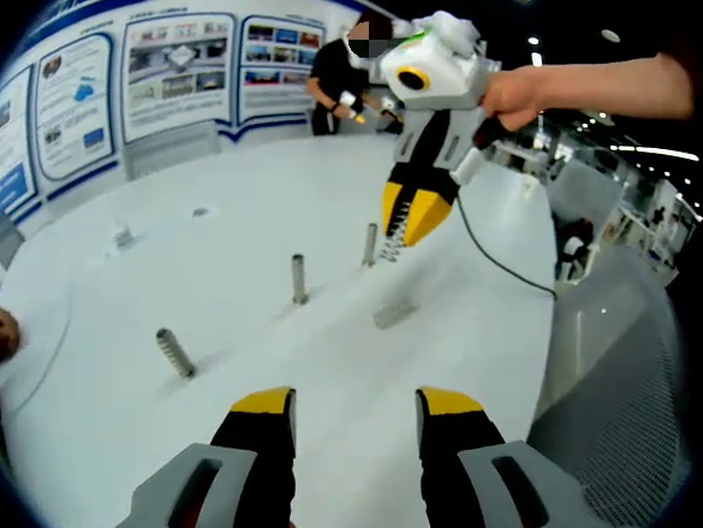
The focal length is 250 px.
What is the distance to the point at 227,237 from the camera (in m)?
0.366

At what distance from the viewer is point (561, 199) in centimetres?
93.8

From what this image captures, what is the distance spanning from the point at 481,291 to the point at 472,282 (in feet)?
0.068

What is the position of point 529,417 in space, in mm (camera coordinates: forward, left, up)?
(164, -168, -144)

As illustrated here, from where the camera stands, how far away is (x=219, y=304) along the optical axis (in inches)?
10.01

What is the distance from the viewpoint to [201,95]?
144.2 centimetres

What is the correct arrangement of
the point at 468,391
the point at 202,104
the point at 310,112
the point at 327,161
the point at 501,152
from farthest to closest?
the point at 501,152 > the point at 310,112 > the point at 202,104 > the point at 327,161 > the point at 468,391

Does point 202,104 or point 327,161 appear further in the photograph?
point 202,104

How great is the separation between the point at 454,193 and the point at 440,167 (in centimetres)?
2.3

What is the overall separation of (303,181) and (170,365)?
52.0 cm

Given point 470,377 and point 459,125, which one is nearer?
point 459,125

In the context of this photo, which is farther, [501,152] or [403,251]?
[501,152]

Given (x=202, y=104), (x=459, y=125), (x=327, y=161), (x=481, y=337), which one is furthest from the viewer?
(x=202, y=104)

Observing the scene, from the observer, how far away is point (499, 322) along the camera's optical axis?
26.6cm

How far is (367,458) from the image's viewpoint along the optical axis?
145 mm

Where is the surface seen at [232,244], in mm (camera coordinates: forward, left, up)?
(350, 176, 29)

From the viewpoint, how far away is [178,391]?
0.164m

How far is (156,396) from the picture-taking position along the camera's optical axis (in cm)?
15.3

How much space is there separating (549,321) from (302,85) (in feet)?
8.915

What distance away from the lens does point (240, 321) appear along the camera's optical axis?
0.240 m

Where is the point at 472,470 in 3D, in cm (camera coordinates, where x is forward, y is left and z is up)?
(4.5, -3.2, -5.4)

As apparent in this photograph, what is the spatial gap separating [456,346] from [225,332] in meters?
0.234

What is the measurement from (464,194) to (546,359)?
0.549m
